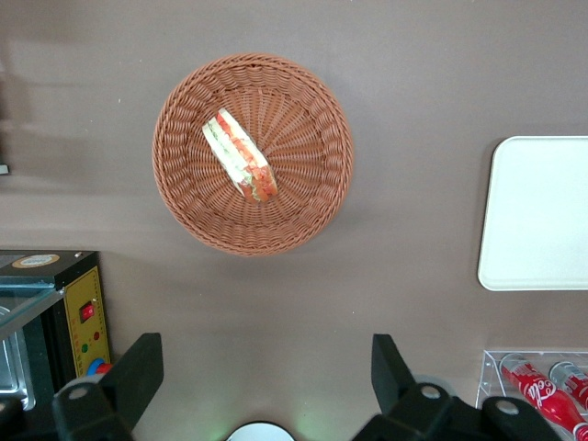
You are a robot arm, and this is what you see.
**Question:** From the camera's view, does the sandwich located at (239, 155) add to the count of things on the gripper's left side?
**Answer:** Yes.

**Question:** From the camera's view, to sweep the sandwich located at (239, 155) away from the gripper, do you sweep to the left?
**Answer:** Yes.

